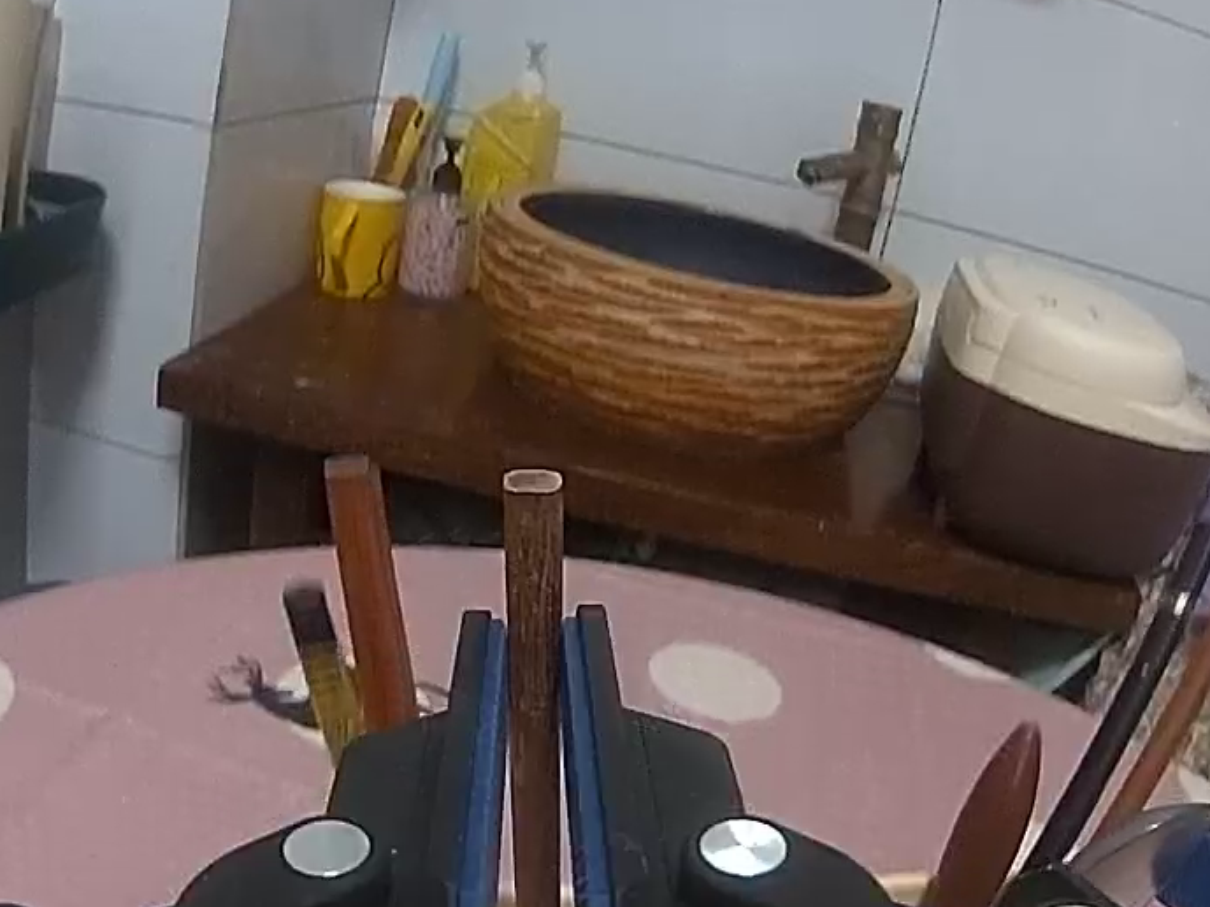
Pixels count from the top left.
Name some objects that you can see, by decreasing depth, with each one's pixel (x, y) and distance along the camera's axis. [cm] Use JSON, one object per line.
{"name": "yellow pump bottle", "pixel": [511, 143], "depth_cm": 111.8}
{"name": "yellow cup", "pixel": [360, 222], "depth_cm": 105.8}
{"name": "brown woven basin", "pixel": [647, 313], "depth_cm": 77.8}

